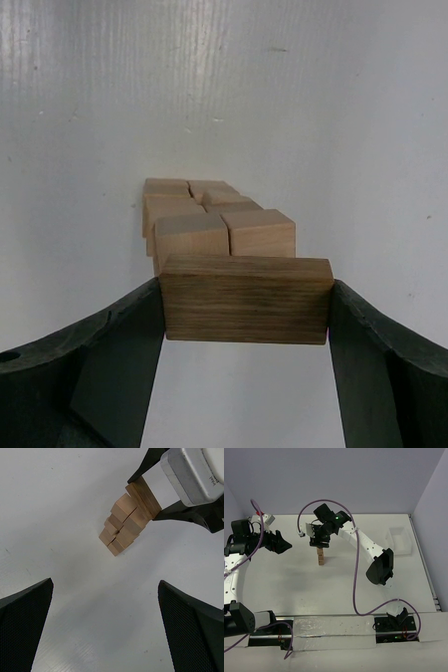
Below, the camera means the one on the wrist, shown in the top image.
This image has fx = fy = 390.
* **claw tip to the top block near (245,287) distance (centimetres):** 1.7
